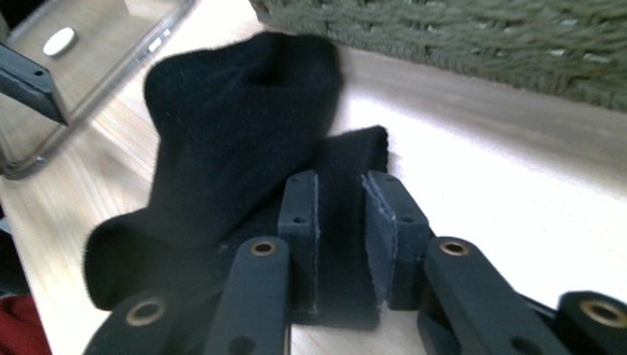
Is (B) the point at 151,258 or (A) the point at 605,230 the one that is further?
(B) the point at 151,258

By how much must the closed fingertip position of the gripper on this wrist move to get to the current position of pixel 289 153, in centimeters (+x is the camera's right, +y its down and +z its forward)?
(-1.7, -1.5, 0.5)

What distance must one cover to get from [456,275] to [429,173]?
65mm

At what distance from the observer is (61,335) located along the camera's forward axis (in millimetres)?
149

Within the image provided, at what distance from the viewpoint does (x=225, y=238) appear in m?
0.111

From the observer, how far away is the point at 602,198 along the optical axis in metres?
0.093

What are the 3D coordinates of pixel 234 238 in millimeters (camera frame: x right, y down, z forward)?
(-27, 22, 111)

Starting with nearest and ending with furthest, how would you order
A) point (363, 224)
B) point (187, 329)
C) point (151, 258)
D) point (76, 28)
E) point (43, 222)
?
point (187, 329)
point (363, 224)
point (151, 258)
point (43, 222)
point (76, 28)

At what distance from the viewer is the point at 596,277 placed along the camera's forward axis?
3.39 inches

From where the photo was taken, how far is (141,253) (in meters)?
0.111

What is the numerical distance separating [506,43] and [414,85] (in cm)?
3.7

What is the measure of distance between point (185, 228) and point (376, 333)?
72 millimetres

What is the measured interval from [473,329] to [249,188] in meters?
0.084

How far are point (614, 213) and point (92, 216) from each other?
0.231 metres

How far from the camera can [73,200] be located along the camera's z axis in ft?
0.644

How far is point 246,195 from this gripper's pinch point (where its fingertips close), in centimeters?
3.2

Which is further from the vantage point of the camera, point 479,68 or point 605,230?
point 479,68

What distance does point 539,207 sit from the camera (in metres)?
0.099

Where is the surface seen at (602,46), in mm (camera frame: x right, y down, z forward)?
(82, -37, 90)

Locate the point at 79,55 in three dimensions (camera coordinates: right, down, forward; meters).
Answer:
(-0.221, -0.114, 0.301)

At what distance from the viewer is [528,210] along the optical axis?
3.91 inches

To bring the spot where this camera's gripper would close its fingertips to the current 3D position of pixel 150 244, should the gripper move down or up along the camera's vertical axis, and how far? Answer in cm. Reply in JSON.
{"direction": "down", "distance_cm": 1.8}

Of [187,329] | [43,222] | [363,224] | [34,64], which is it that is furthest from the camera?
[43,222]

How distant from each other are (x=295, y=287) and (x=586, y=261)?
8.2 centimetres

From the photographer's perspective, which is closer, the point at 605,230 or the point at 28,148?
the point at 605,230

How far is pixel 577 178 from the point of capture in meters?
0.098

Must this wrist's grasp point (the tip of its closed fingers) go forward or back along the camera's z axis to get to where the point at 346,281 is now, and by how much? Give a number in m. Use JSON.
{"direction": "back", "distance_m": 0.030}
